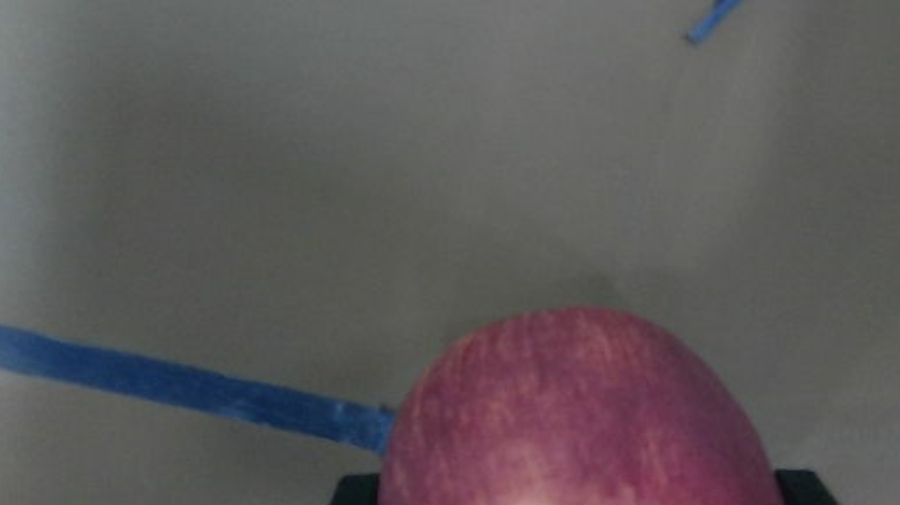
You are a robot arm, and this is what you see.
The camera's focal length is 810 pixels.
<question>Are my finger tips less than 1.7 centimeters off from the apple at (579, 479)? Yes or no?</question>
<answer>No.</answer>
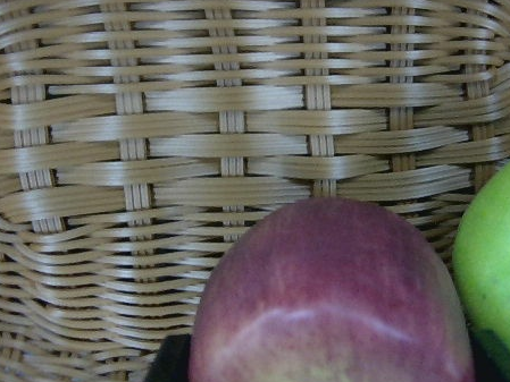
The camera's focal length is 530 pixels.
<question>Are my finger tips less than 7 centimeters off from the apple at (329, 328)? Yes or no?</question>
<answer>Yes.</answer>
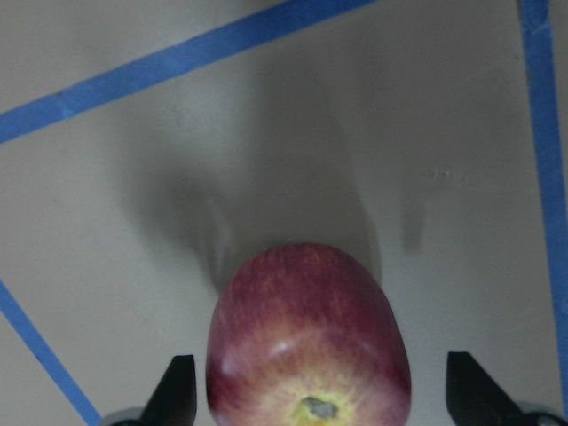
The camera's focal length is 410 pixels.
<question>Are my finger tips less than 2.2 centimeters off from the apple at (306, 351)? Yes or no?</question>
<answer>No.</answer>
